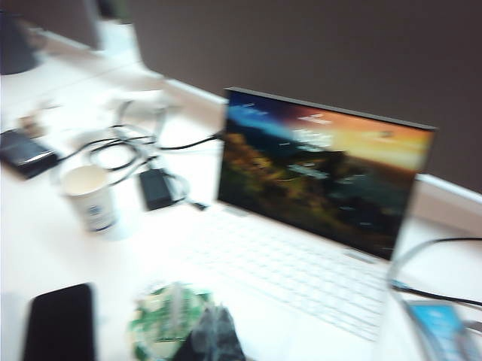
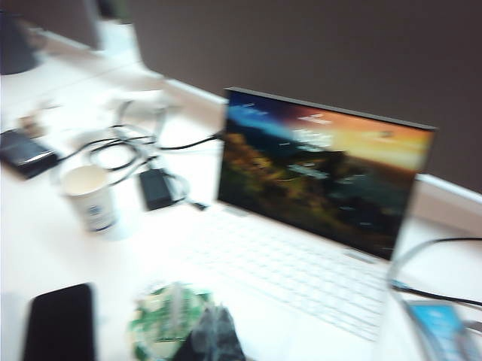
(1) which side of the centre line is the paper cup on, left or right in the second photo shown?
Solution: left
